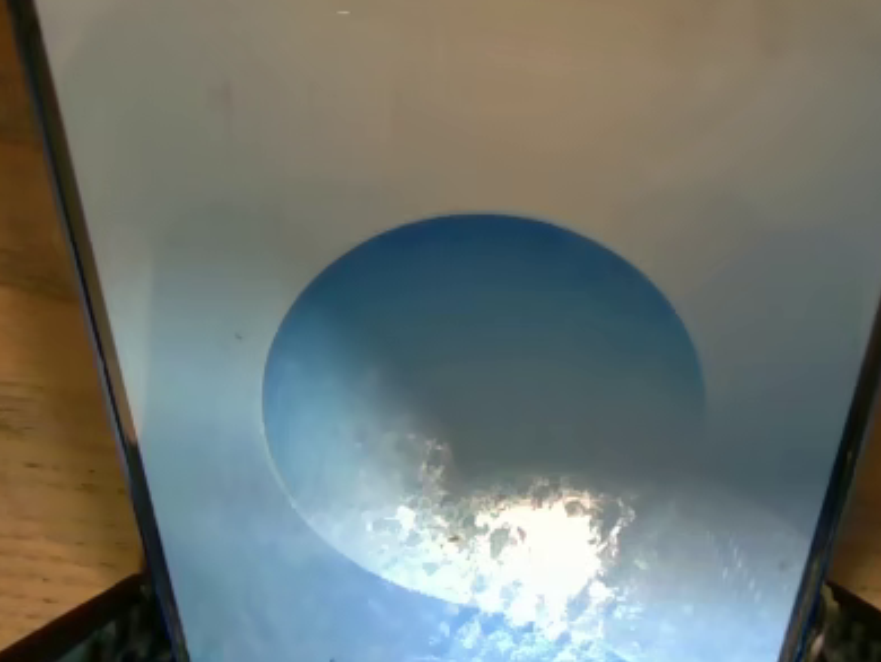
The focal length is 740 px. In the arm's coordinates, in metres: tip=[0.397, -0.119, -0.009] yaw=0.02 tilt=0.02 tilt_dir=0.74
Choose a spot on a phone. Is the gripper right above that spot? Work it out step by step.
Phone: at (477, 290)
Going straight down, the gripper lands at: (474, 619)
Error right in the picture ≈ 0.000 m
Error up in the picture ≈ 0.048 m
Picture right, in the arm's axes = (cos(yaw), sin(yaw)) = (cos(0.02), sin(0.02)) = (1.000, 0.020)
Picture up, in the arm's axes = (-sin(yaw), cos(yaw)) = (-0.020, 1.000)
Move = error right × picture right + error up × picture up = 0.000 × (1.000, 0.020) + 0.048 × (-0.020, 1.000) = (-0.001, 0.048) m
New position = tip + move = (0.397, -0.119) + (-0.001, 0.048) = (0.396, -0.071) m
Length of the move = √((-0.001)² + 0.048²) = 0.048 m
Lined up (within 0.02 m)? 0.048 ≥ 0.02, so no
